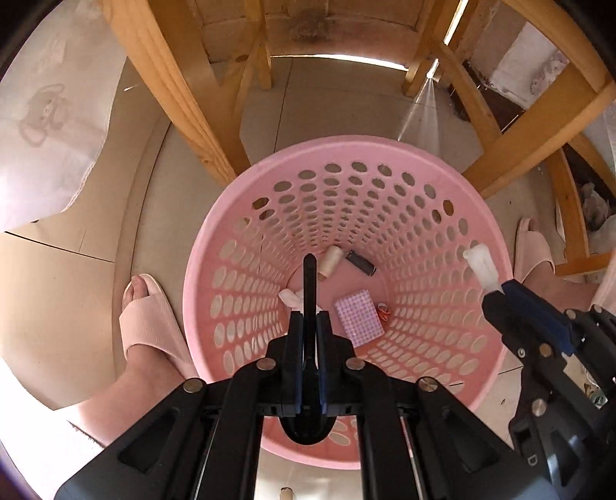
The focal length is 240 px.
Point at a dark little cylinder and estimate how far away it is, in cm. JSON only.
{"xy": [361, 262], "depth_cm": 34.9}
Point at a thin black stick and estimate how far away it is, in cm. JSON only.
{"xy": [309, 277], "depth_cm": 12.0}
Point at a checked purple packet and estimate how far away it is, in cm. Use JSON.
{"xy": [359, 317], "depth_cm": 32.2}
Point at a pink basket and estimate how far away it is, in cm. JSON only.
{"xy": [216, 215], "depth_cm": 14.3}
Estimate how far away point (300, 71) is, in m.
0.44
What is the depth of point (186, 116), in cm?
13.3
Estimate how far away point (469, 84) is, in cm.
21.7
